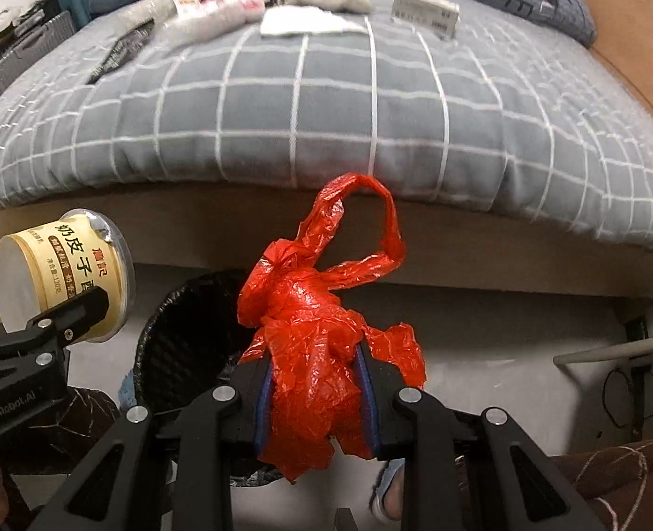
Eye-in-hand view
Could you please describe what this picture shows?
A black gripper holds a crumpled plastic bag above a dark-lined bin beside a bed, while another gripper holds a labelled container at the left.

Could you work out the distance between the crumpled red plastic bag @ (318, 334) and the bin @ (190, 339) (mm)? A rough figure will do.
~380 mm

please estimate depth for the bin @ (190, 339)
In mm, please. A rough figure will do.
~404 mm

how far is the grey checked bed @ (313, 104) from the spot @ (304, 22) in real life
In mm, please. A rough figure will do.
~106 mm

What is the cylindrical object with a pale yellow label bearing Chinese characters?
It is a clear plastic container.

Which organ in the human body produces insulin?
The pancreas

Do you think the surface at (416, 294) or the surface at (341, 100) is closer to the camera?
the surface at (341, 100)

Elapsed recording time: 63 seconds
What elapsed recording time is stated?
63 seconds

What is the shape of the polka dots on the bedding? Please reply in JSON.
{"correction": "The bedding does not have polka dots; it has a grid pattern of white lines."}

